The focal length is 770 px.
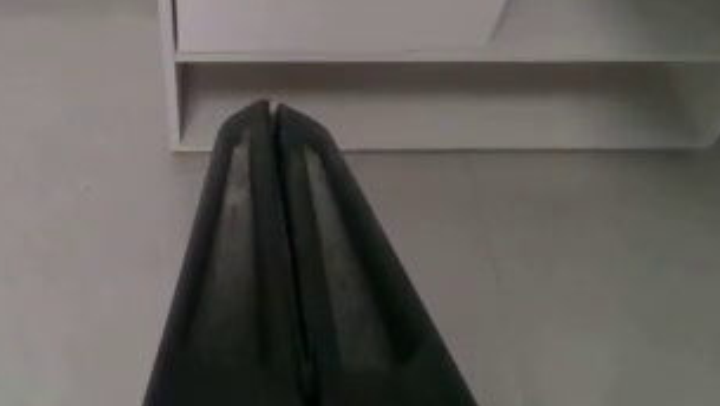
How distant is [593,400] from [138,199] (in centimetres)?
38.0

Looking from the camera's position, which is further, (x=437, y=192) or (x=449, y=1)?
(x=437, y=192)

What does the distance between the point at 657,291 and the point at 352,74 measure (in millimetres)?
304

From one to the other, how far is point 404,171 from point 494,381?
0.19 meters

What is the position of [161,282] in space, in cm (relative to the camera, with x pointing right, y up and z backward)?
(-15.6, -6.3, -58.5)

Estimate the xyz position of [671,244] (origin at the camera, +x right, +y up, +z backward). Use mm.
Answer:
(252, -33, -697)

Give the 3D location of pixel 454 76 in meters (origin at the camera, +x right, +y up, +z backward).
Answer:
(0.081, 0.114, -0.713)

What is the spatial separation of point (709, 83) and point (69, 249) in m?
0.56

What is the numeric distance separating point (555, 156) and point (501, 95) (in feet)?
0.24

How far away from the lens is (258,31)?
0.53 metres

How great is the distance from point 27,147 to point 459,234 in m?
0.37

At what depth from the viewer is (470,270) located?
64.7 cm

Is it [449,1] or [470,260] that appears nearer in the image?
[449,1]

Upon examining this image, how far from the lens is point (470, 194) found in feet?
2.25

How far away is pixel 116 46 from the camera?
27.33 inches

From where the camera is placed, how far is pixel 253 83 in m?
0.67

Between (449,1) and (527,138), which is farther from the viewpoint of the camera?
(527,138)

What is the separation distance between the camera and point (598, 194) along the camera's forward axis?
2.325 feet

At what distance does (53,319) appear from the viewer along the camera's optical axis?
55.3cm

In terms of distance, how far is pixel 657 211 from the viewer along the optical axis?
2.332 ft

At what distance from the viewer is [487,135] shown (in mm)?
700
